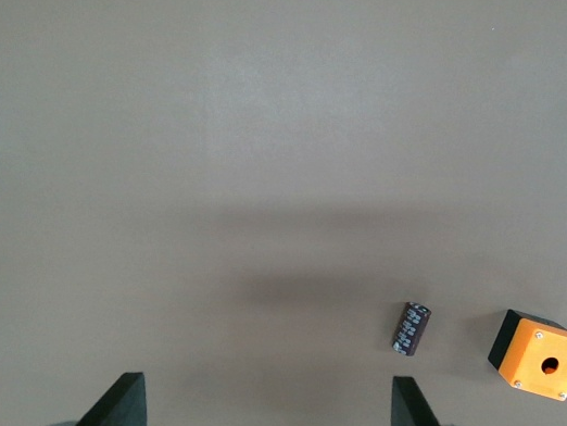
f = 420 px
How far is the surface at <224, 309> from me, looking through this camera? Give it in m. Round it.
0.53 m
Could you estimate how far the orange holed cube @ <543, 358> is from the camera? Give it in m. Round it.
0.46 m
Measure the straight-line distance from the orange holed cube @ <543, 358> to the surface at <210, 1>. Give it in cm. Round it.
56 cm
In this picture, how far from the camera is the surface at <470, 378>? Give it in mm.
536 mm
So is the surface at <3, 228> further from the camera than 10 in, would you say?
yes
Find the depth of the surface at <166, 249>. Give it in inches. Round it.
21 in
